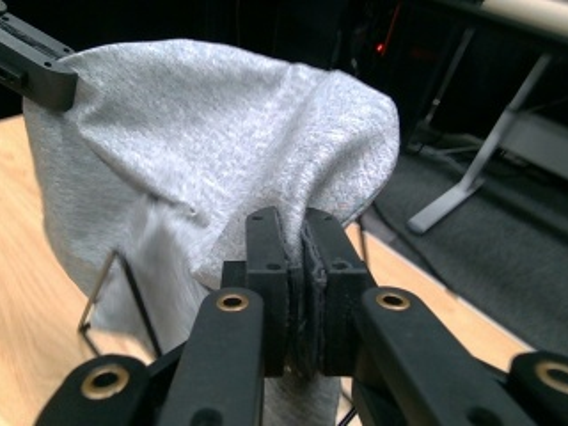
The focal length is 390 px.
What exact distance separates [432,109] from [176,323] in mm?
1964

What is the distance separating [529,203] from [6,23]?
1.89 metres

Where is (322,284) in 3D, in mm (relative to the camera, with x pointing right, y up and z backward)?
(8, -15, -82)

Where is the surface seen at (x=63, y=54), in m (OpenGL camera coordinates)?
(-0.104, 0.075, -0.172)

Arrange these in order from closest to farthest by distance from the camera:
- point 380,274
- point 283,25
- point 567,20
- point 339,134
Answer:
point 339,134 < point 380,274 < point 567,20 < point 283,25

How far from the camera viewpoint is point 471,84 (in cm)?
175.4

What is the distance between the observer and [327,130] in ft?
0.45

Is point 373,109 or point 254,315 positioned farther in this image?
point 373,109

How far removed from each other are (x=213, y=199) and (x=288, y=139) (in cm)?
4.2

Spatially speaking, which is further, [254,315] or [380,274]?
[380,274]

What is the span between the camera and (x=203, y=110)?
184 millimetres

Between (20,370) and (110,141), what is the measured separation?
0.21 metres

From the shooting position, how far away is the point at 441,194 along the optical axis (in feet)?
5.30

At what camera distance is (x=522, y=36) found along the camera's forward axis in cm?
80.0

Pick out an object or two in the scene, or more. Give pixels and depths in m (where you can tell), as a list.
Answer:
- hat [219, 144]: 0.181 m
- stand wire [141, 299]

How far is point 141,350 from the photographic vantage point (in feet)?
0.98

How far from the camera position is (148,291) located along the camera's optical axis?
0.574 feet

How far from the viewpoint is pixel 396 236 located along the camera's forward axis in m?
1.39
